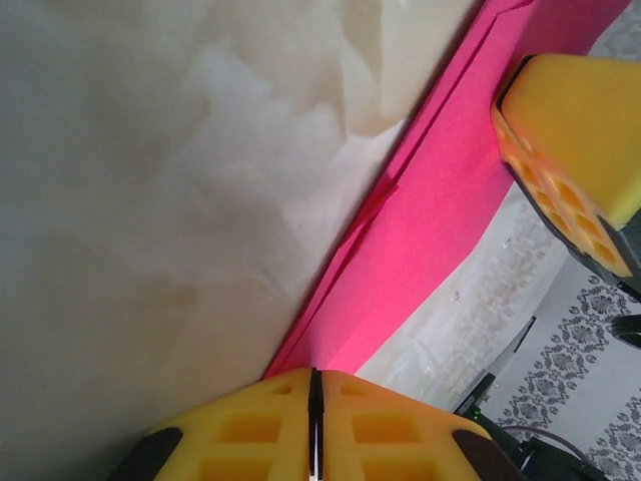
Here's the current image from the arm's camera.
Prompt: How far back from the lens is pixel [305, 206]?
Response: approx. 6.6 cm

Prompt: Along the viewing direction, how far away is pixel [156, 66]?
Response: approx. 3.8 cm

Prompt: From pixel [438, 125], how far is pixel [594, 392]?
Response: approx. 75.1 cm

